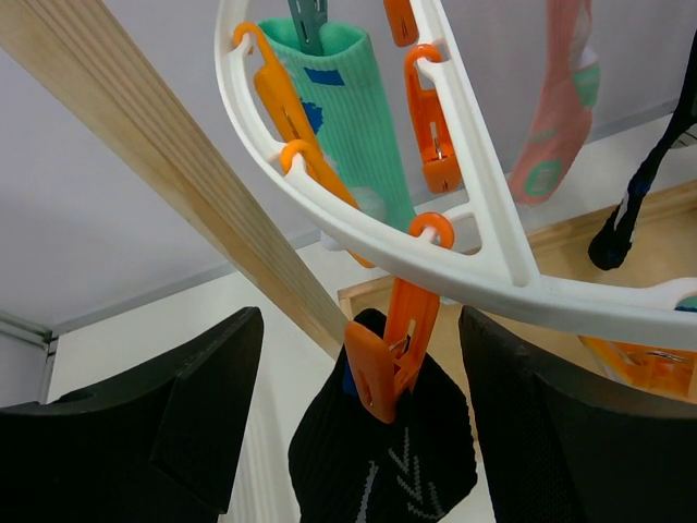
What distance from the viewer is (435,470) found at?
0.480 feet

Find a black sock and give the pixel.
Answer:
(381,463)

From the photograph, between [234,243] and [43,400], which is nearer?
[234,243]

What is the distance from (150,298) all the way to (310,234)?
0.305m

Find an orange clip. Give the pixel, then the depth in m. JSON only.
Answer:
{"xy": [392, 349], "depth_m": 0.131}

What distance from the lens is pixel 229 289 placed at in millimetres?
694

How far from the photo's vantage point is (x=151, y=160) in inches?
6.87

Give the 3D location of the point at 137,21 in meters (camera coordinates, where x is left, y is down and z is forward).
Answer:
(0.208, -0.231, 0.403)

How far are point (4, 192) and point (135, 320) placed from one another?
27.7 cm

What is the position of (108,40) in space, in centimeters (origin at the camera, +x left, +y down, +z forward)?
(9.2, -8.3, 15.8)

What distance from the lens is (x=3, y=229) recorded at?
573 mm

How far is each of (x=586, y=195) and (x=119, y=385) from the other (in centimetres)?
63.9

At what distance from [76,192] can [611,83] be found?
73.6 cm

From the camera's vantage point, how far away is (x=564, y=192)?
602 mm

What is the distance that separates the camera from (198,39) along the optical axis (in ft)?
1.408

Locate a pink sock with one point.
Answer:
(555, 120)

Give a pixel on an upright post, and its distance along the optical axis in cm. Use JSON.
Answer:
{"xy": [185, 174], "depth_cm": 18.6}

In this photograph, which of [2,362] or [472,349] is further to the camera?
[2,362]

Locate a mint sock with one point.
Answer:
(349,120)

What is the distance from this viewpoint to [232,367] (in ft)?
0.386

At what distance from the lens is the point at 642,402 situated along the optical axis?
0.068 meters

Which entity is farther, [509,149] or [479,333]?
[509,149]
